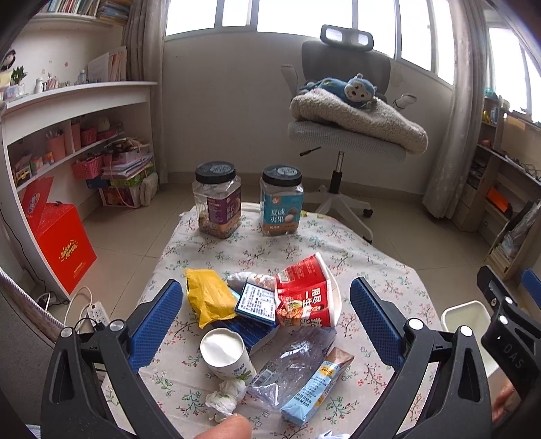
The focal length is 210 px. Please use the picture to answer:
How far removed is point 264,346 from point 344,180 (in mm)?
1338

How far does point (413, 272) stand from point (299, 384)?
0.421 meters

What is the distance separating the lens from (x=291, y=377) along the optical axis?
213 millimetres

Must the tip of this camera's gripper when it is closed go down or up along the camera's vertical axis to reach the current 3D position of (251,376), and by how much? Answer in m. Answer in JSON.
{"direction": "down", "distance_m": 0.165}

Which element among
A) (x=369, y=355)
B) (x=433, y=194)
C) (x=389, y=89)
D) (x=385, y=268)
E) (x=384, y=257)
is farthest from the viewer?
(x=433, y=194)

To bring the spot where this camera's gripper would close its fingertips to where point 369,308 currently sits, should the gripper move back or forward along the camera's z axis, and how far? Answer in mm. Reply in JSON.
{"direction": "back", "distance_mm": 45}

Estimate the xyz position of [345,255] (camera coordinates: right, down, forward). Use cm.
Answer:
(18.8, 7.6, 47.2)

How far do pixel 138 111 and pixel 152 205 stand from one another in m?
0.633

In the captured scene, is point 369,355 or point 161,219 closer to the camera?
point 369,355

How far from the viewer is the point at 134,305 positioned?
1.905 ft

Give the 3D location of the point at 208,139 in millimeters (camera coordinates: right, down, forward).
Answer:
(-383, -551, 1254)

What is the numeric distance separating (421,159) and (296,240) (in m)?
1.450

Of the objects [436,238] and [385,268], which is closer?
[385,268]

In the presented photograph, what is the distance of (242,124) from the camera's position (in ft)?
3.961

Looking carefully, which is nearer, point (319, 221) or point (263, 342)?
point (263, 342)

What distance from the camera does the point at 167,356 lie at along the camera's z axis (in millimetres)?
250

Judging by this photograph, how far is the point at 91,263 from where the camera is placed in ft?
2.251

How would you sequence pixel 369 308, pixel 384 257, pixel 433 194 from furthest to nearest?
pixel 433 194 > pixel 384 257 > pixel 369 308

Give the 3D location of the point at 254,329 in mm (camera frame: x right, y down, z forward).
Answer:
(-18, 152, 274)

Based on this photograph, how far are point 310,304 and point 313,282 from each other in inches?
1.91

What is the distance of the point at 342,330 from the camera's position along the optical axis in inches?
12.34

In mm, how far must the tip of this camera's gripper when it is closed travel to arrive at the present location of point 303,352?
186

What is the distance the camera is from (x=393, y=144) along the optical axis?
63.1 centimetres

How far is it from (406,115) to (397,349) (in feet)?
5.289

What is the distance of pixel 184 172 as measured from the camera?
1.359 m

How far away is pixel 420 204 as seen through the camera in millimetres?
1418

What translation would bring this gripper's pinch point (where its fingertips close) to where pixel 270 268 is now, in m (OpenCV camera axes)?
(0.008, 0.060, 0.304)
